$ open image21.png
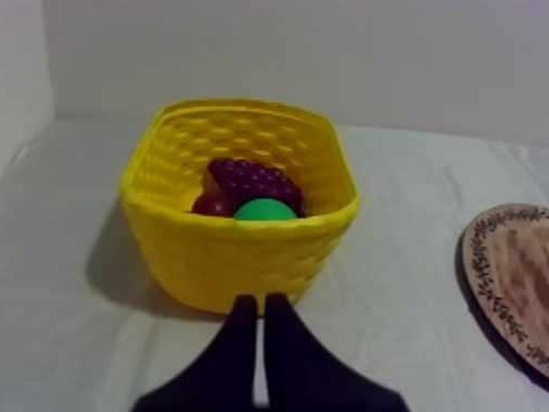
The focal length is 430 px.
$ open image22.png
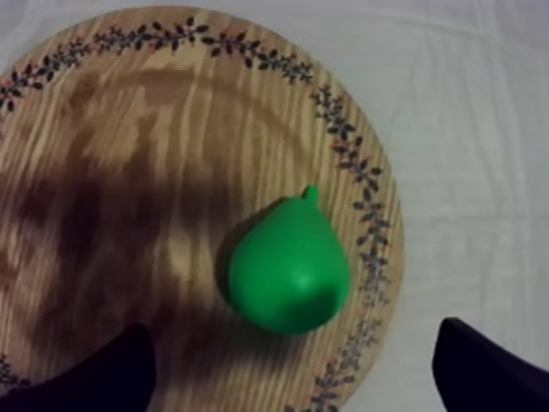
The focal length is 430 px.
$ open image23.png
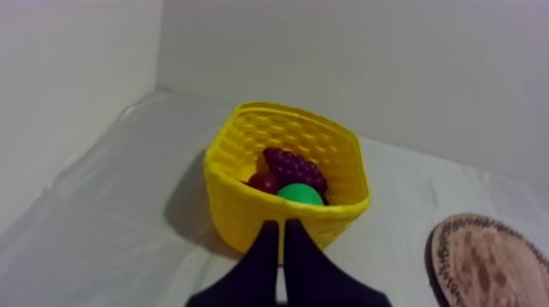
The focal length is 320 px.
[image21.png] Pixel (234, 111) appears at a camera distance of 18.8 inches.
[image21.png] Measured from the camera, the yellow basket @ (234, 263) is 12.1 inches away.
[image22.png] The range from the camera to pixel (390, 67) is 12.9 inches.
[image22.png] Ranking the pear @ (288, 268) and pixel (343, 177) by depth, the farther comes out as pixel (343, 177).
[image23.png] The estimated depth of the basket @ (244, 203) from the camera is 12.5 inches.
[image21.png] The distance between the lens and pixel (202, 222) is 11.2 inches.
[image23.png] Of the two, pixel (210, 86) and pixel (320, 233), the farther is pixel (210, 86).
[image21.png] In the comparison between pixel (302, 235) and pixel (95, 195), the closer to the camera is pixel (302, 235).
